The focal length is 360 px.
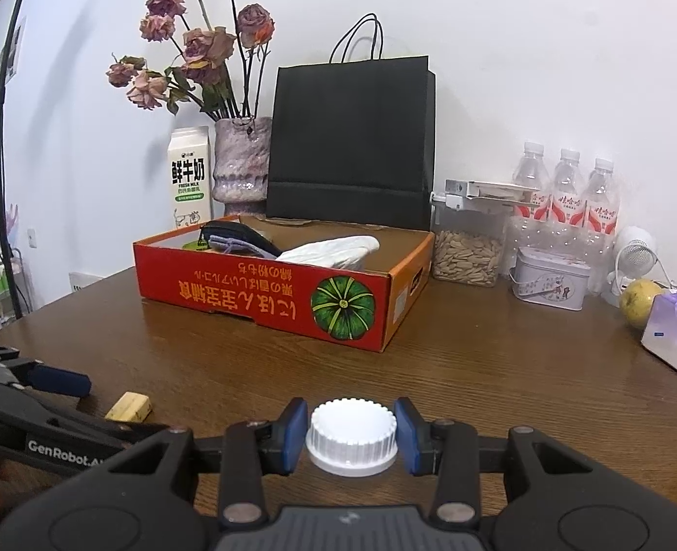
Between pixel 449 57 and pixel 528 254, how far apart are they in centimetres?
36.0

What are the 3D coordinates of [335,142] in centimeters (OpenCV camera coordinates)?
(-0.6, -20.1, 52.3)

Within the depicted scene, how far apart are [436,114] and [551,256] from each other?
299mm

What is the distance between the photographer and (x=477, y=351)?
31.7 centimetres

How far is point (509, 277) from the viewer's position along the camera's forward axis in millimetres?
524

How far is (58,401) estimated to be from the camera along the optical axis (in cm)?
21.4

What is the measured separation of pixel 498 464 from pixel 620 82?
2.188ft

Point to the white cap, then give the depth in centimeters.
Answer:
[350, 434], 11.5 centimeters

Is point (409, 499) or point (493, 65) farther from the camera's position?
point (493, 65)

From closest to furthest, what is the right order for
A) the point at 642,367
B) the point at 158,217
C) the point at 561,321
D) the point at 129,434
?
the point at 129,434
the point at 642,367
the point at 561,321
the point at 158,217

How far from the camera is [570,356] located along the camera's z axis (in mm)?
307

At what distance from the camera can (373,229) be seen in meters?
0.517

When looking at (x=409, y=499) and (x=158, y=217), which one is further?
(x=158, y=217)

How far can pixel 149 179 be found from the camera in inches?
32.55

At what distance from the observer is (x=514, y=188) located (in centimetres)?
41.6

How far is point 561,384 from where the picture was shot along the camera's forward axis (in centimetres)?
26.2

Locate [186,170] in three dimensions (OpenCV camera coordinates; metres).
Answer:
(-0.263, -0.187, 0.574)

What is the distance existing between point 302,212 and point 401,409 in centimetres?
47.8
